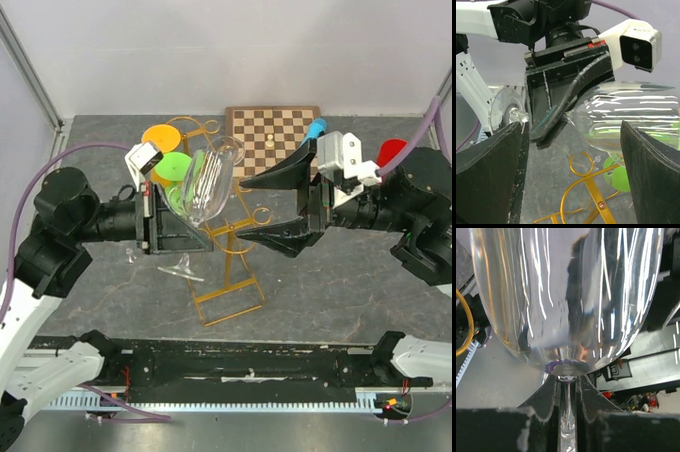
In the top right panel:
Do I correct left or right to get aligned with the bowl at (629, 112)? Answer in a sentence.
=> To grasp the bowl at (629, 112), the jaws have to slide right.
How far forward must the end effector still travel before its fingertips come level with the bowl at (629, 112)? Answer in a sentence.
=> Projected onto the approach axis, the distance from the fingertips to the bowl at (629, 112) comes to 1.2 in.
